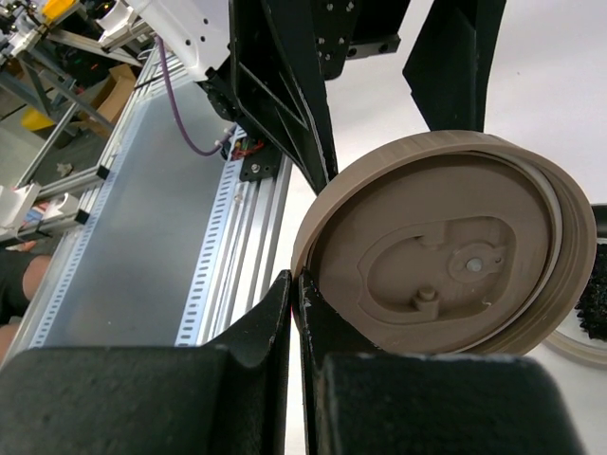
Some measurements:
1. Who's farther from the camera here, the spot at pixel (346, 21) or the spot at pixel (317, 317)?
spot at pixel (346, 21)
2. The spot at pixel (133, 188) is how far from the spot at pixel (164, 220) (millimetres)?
175
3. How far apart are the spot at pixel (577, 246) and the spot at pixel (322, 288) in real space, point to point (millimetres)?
103
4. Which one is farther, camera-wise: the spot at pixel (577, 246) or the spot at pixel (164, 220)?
spot at pixel (164, 220)
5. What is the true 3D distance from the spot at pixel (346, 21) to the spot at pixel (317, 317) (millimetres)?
139
